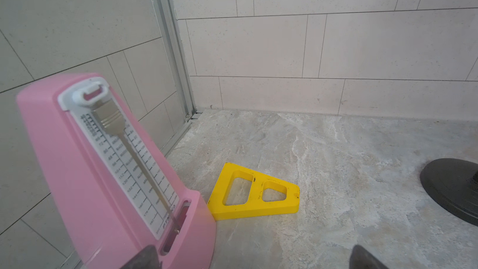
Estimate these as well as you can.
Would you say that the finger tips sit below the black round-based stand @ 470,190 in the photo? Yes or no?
Yes
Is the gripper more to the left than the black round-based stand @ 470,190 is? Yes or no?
Yes
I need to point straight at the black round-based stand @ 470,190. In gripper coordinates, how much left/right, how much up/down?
Right: 0.286 m, then down: 0.086 m
